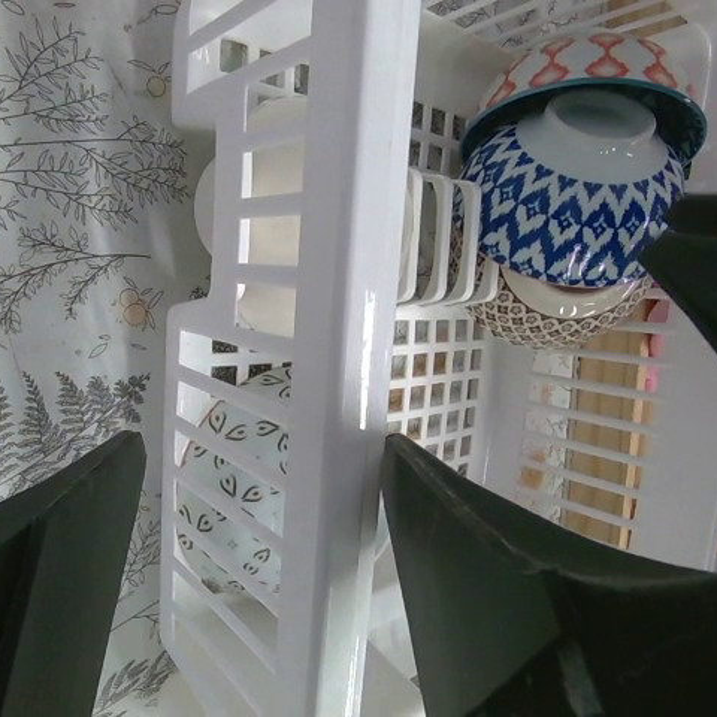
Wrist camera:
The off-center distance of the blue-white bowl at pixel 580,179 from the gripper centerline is 15 centimeters to the right.
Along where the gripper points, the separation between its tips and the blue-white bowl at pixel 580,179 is 16 centimeters.
